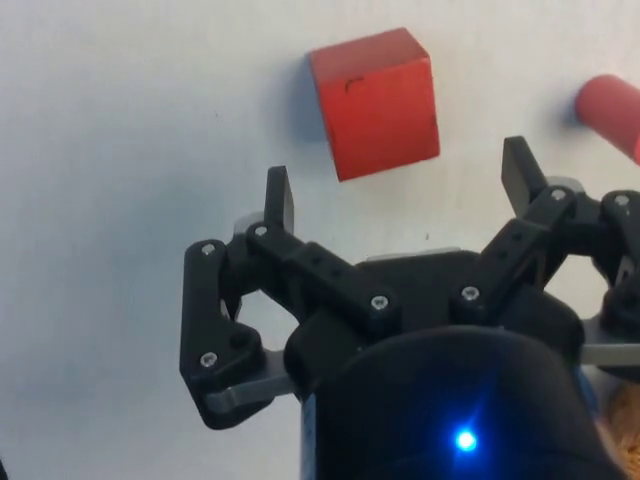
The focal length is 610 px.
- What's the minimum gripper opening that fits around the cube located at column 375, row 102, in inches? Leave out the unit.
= 1.9
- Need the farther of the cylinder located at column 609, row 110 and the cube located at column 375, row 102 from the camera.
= cylinder
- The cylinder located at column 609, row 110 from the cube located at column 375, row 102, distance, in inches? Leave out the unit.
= 5.0
